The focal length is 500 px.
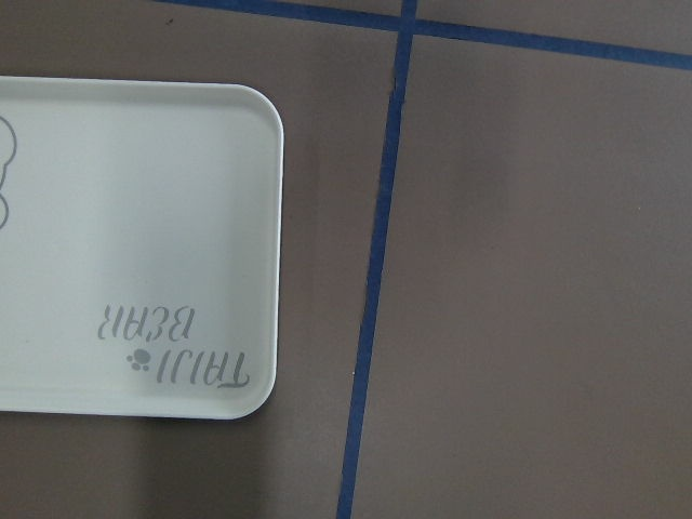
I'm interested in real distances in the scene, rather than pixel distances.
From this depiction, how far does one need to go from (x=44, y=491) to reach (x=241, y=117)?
0.972ft

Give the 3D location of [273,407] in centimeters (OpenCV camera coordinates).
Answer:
(-5.2, 10.5, 35.1)

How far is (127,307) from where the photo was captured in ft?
1.133

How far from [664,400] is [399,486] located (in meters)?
0.198

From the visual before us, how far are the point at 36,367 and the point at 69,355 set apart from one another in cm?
2.5

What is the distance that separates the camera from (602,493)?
35.7 centimetres

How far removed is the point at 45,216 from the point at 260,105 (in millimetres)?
165

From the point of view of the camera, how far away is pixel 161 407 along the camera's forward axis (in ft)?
1.136

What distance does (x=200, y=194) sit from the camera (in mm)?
343

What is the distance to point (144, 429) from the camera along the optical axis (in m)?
0.350

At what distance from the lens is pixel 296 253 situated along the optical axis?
347mm

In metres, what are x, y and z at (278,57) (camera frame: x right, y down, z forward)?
(-0.047, -0.137, 0.341)

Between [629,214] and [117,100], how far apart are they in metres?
0.362

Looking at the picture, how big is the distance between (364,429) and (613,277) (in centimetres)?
20.5

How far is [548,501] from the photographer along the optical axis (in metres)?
0.357

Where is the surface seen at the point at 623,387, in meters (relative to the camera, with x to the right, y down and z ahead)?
(0.196, 0.092, 0.354)

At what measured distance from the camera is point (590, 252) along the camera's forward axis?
1.149ft

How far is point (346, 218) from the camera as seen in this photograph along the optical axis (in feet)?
1.136
